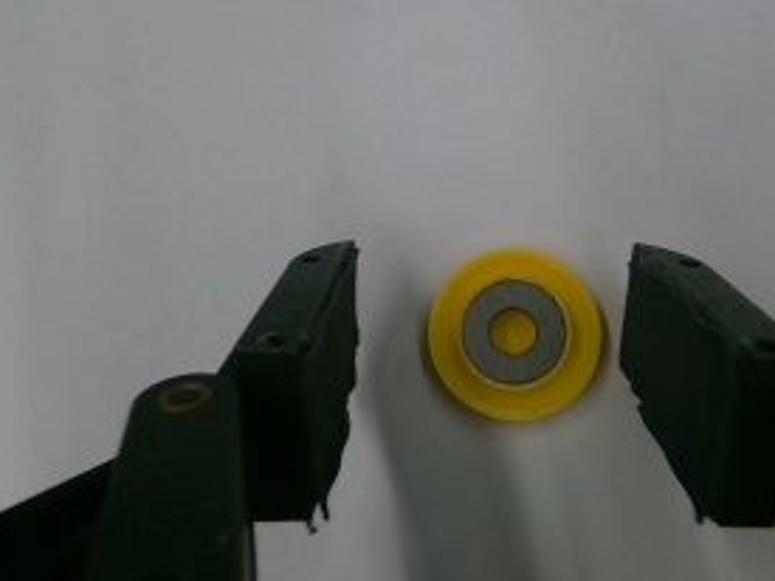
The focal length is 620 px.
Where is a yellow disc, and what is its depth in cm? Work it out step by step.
Position in the image: (503, 401)
Edges: (454, 275), (575, 397)
Span in pixels = √((575 − 454)² + (397 − 275)²) = 172 px
Actual span ≈ 3.0 cm
Depth = focal length × actual span / span in pixels = 620 × 3.0 / 172 = 10.8 cm
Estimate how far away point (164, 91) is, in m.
0.134
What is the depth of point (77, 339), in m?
0.122
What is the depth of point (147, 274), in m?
0.124
